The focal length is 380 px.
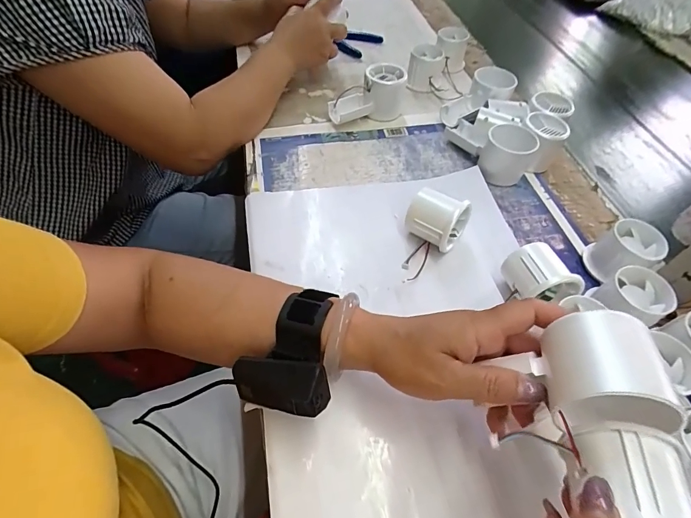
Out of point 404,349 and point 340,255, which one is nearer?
point 404,349

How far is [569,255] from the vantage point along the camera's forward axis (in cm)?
42.5

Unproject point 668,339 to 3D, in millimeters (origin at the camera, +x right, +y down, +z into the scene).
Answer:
(266, 66, 314)

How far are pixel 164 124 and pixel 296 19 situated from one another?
0.808ft

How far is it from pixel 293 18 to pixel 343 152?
20.3 centimetres

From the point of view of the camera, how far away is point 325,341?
0.911 ft

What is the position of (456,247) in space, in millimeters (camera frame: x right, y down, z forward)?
(122, -13, 418)

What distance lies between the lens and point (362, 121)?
548 millimetres

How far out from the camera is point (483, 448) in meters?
0.291

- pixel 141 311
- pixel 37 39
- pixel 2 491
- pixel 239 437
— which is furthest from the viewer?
pixel 239 437

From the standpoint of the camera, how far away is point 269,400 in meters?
0.270

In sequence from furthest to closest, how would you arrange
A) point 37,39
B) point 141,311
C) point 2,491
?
point 37,39 > point 141,311 > point 2,491

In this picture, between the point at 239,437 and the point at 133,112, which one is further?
the point at 239,437

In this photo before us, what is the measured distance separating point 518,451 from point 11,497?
298 millimetres

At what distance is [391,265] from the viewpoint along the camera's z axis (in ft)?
1.311

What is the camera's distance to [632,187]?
1.698 ft

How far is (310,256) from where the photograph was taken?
1.313 ft

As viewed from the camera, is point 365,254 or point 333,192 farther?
point 333,192

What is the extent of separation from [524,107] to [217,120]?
1.314 feet

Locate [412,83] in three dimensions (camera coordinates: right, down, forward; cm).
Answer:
(10.6, -27.6, 60.2)

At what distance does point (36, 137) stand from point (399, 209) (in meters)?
0.434

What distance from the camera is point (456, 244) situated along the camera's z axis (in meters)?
0.420

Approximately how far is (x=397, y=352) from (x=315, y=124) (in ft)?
1.285
